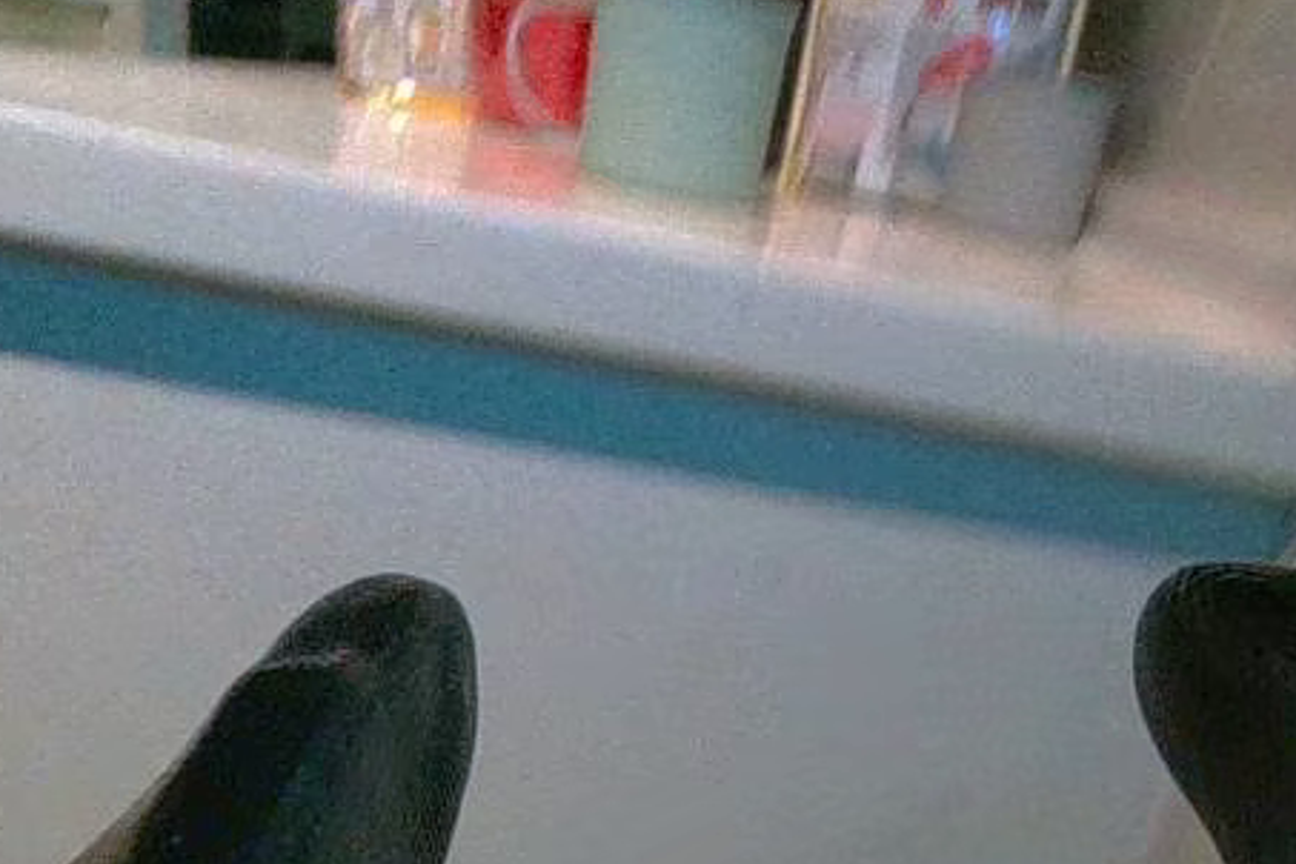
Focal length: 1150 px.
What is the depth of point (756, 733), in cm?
42.4
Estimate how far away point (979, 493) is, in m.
0.381
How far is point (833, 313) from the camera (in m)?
0.348
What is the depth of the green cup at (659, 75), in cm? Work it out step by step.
Real size ≈ 8.2 cm
Opposite edges: (590, 60), (777, 102)
Size in the image = √((777 − 590)² + (102 − 60)²) = 192 px
Depth = focal length × real size / size in the image = 1150 × 8.2 / 192 = 49.1 cm
